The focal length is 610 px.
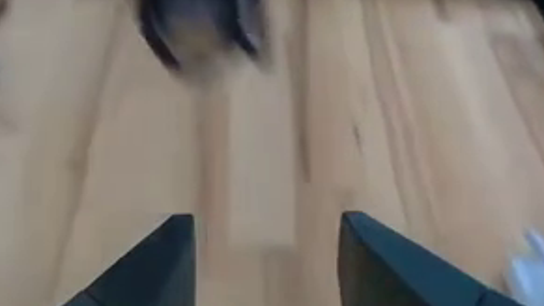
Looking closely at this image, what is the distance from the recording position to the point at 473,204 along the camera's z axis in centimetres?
41.8

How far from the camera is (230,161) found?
40.7 cm

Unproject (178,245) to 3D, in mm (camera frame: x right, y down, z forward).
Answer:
(-14, 13, 87)

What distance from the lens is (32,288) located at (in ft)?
1.05

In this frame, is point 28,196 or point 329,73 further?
point 329,73

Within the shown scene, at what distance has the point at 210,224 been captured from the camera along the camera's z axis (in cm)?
37.1

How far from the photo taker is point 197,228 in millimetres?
367

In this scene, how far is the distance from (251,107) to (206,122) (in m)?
0.04

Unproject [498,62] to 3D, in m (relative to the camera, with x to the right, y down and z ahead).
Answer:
(0.191, -0.078, 0.532)

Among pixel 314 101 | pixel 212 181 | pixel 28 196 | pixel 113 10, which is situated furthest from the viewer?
pixel 113 10

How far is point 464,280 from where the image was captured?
8.1cm

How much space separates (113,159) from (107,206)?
0.04m

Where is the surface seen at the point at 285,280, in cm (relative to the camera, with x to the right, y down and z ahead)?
(0.7, 7.4, 35.4)

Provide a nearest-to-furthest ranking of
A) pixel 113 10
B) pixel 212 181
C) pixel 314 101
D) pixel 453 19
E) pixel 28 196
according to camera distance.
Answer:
pixel 28 196, pixel 212 181, pixel 314 101, pixel 113 10, pixel 453 19

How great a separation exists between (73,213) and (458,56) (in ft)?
1.14

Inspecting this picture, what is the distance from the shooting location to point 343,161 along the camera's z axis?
42.4 cm

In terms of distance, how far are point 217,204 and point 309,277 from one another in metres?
0.07

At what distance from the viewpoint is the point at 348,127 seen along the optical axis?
448 millimetres

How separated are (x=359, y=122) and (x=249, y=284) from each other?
0.16 m

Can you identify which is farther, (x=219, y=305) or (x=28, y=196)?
(x=28, y=196)

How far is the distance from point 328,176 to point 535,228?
0.14 metres

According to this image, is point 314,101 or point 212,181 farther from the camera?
point 314,101

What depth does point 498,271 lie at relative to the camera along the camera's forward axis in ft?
1.26
